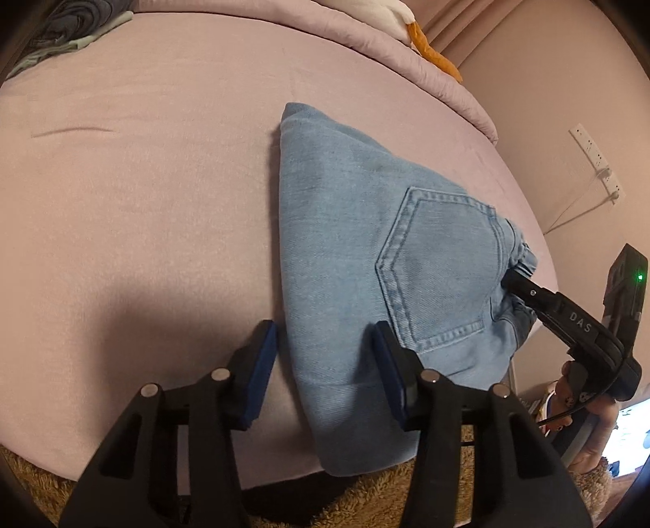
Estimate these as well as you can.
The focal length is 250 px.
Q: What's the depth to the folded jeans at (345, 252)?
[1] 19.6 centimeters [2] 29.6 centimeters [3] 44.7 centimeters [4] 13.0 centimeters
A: 4
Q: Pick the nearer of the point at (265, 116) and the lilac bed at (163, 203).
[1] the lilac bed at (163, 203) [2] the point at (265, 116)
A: 1
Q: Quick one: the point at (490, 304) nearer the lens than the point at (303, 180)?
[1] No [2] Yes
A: 1
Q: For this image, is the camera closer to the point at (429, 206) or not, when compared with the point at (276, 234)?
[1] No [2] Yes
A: 1
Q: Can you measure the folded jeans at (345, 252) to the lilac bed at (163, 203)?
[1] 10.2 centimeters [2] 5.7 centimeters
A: 1
